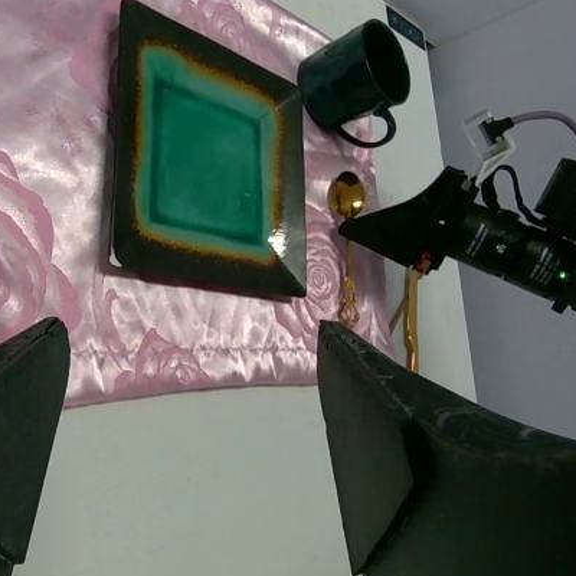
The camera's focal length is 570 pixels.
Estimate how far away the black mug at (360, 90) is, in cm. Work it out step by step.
Actual size ≈ 11.1 cm
Edge pixels: (312, 118), (406, 65)
Apparent size = √((406 − 312)² + (118 − 65)²) = 108 px
Depth = focal length × actual size / apparent size = 570 × 11.1 / 108 = 58.6 cm
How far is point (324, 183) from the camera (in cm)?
59.3
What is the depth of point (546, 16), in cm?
78.7
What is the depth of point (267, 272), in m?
0.490
